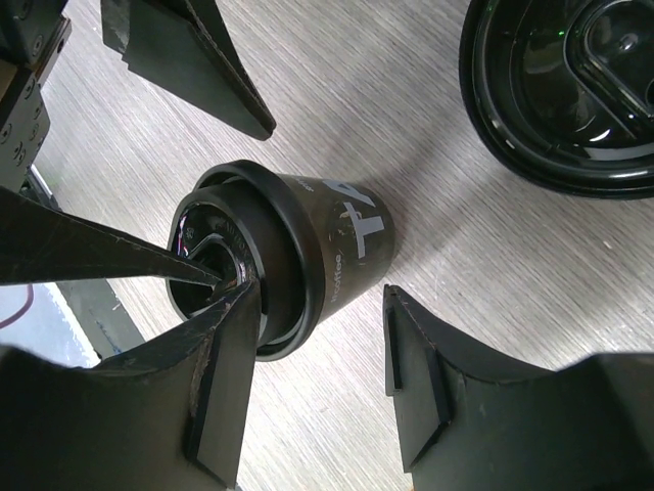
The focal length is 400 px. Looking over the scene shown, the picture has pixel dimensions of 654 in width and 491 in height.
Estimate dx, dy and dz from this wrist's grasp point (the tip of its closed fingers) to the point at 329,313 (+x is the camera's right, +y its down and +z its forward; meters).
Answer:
(0.003, 0.011, 0.022)

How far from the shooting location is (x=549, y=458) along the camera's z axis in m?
0.045

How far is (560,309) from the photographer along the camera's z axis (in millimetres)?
196

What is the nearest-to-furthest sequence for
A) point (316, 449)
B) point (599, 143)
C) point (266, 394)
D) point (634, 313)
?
point (599, 143), point (634, 313), point (316, 449), point (266, 394)

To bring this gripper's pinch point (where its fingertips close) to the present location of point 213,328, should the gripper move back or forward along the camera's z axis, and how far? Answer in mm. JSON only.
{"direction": "back", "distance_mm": 53}

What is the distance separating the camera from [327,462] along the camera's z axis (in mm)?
306

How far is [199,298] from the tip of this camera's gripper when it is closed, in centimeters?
6.7

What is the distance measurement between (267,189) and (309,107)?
4.79 inches

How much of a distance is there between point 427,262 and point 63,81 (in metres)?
0.429

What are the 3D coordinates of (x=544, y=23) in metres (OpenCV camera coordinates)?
(0.069, -0.071, 0.126)

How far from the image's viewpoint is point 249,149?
0.290m

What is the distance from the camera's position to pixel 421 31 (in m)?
0.208

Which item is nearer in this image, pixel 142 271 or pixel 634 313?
pixel 142 271

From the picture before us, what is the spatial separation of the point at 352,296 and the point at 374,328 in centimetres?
7.9

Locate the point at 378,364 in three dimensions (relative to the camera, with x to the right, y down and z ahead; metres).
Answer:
(0.033, 0.078, 0.262)

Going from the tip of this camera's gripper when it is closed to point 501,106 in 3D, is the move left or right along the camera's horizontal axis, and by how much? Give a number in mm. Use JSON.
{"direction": "right", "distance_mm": 60}

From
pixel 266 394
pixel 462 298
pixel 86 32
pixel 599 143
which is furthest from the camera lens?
pixel 86 32

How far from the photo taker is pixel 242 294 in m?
0.126

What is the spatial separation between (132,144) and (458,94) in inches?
11.82

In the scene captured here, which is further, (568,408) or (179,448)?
(179,448)

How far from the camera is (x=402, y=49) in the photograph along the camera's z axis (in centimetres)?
21.5

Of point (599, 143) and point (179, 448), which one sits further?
point (599, 143)

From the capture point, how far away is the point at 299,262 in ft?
0.499

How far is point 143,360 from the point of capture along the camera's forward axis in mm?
74

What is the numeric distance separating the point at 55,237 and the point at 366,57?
0.189 meters

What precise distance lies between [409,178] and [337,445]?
0.667 ft

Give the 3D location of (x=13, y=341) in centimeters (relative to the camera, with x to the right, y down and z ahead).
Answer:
(-51.8, 15.8, 65.2)
